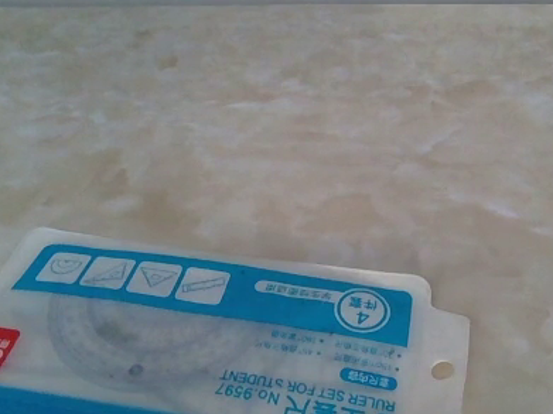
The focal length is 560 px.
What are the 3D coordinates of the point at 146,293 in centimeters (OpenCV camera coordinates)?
(-5.0, 3.4, 22.2)

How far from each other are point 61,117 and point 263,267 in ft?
0.56

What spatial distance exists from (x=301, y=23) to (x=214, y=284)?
0.776 ft

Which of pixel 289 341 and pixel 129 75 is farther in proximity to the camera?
pixel 129 75

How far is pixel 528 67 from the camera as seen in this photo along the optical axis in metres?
0.33

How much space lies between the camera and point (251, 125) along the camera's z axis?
308 millimetres

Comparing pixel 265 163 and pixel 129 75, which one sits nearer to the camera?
pixel 265 163

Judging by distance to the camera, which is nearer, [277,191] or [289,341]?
[289,341]

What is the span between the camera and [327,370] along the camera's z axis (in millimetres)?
189

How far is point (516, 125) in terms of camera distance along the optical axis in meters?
0.29

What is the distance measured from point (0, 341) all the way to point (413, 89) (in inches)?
9.49

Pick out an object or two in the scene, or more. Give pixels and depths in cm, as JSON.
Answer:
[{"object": "blue ruler-set packet", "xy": [214, 349], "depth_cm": 20.0}]

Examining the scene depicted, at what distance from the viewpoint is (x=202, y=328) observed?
0.679ft

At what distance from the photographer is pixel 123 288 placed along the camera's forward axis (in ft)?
0.74

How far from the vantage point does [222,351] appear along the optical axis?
199mm

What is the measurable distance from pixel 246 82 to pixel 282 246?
0.14 m

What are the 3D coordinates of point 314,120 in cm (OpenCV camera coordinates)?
(2.1, -4.7, 30.6)

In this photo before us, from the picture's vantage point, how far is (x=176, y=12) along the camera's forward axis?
42.0 cm
